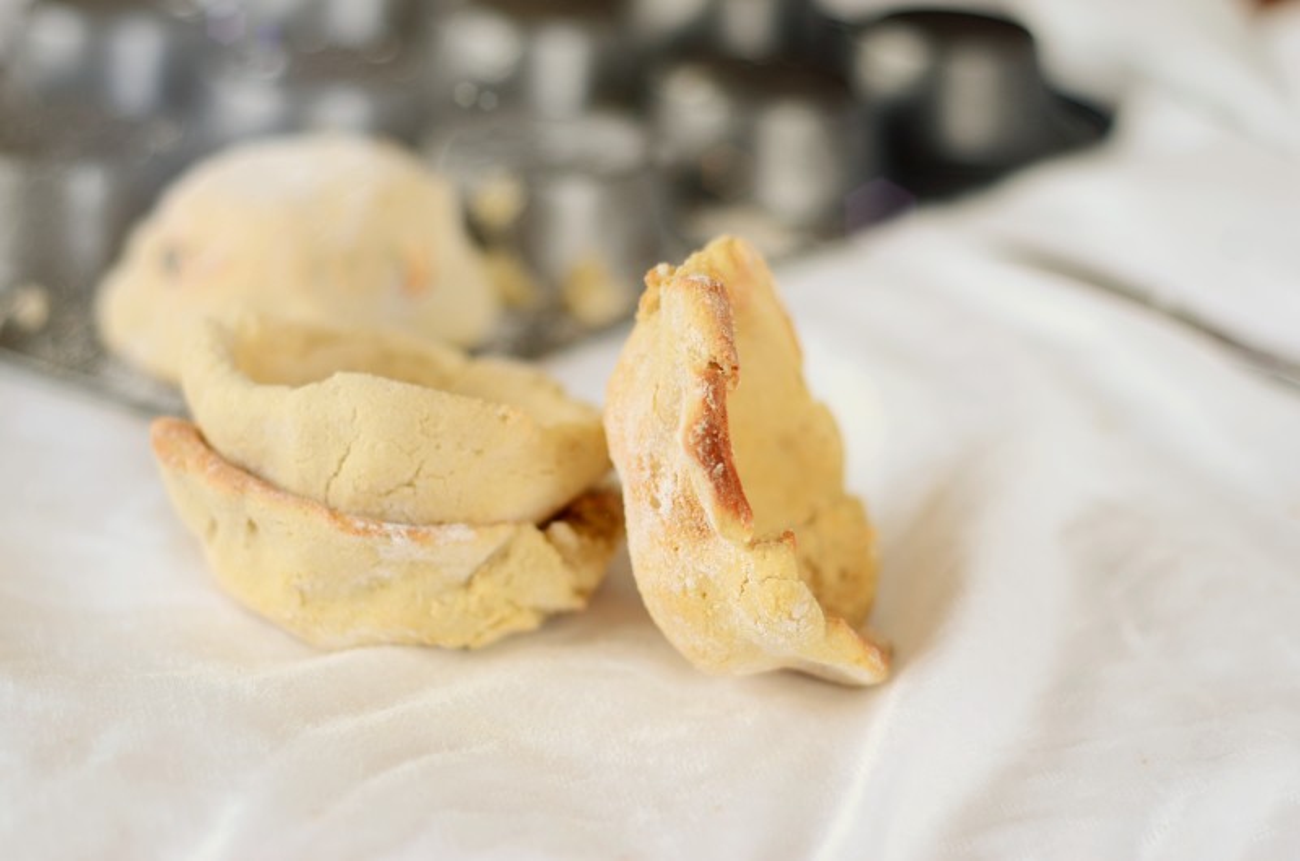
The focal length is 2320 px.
### From where this photo was taken, how far away is the bread crust at <382, 558>?
341 millimetres

